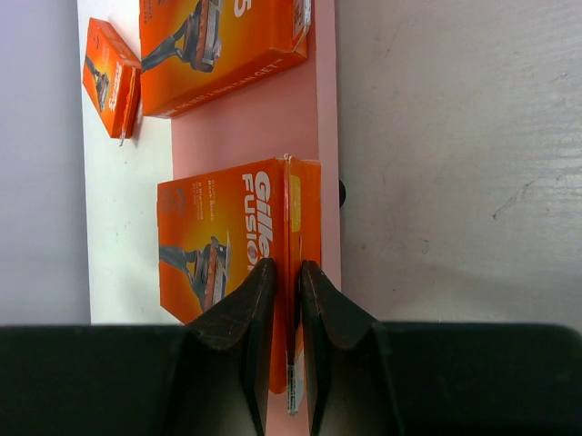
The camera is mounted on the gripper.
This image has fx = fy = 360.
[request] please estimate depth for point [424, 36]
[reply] Roughly 170 mm from the viewpoint.
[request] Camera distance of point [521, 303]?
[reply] Point [521, 303] sits about 145 mm away.
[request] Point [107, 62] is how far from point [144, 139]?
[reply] They're about 119 mm apart.
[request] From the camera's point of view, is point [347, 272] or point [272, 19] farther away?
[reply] Looks like point [347, 272].
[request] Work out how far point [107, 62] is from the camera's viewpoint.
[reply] Depth: 454 mm.
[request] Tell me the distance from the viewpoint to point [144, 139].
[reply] About 436 mm from the camera.
